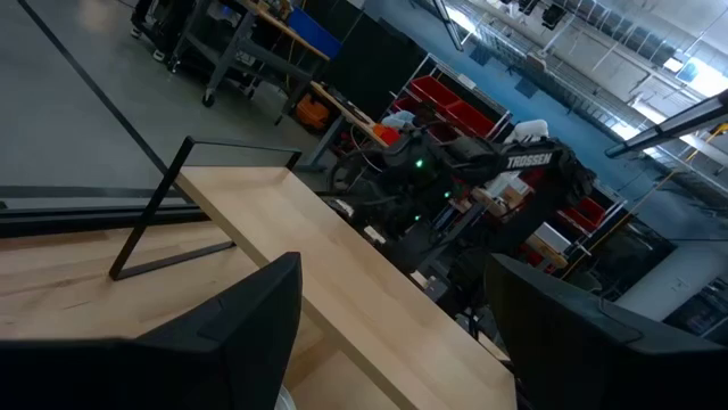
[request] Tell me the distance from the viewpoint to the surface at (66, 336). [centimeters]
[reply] 31.0 centimeters.
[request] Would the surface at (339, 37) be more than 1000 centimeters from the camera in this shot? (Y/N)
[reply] N.
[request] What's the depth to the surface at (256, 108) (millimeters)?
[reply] 4333 millimeters.
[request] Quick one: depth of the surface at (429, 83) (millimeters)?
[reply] 4135 millimeters.
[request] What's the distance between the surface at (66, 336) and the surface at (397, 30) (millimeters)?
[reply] 4681 millimeters.
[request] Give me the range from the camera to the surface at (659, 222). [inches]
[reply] 144.8 inches.
